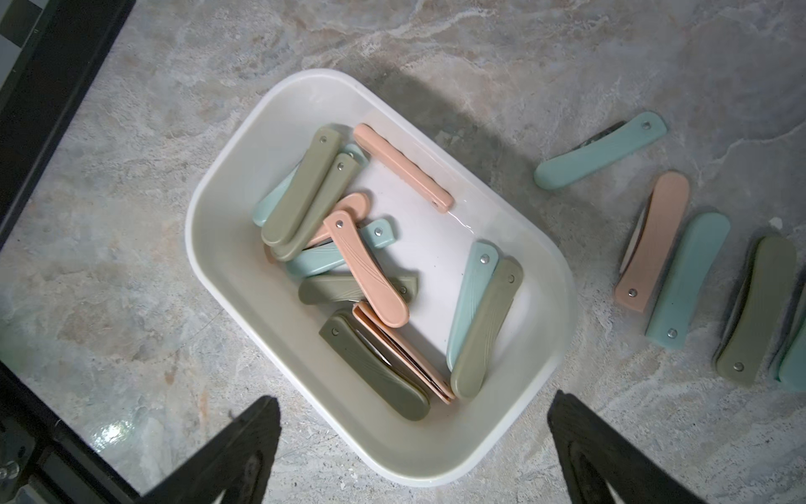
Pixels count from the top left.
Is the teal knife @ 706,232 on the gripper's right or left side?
right
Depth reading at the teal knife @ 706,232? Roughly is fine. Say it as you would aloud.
twenty centimetres
